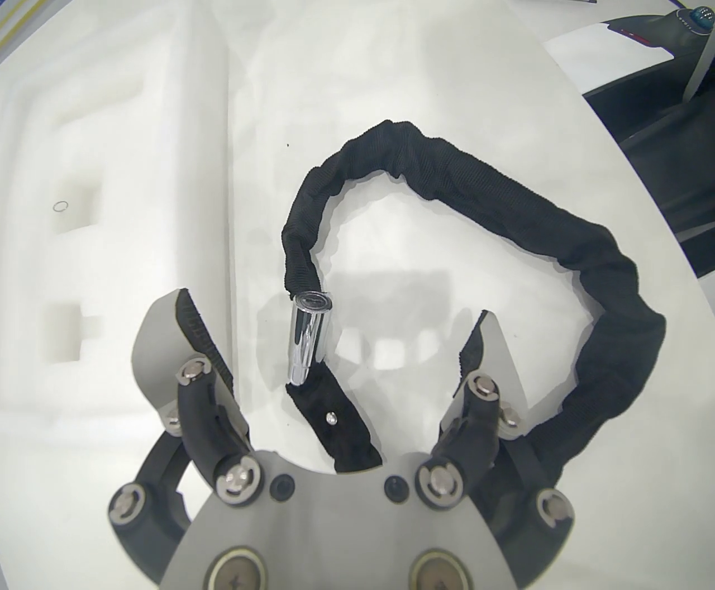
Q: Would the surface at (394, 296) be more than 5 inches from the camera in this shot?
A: yes
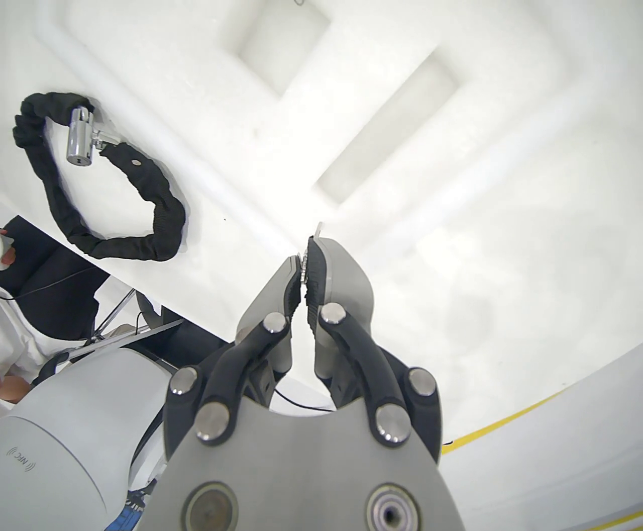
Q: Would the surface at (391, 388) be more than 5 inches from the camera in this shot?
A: no
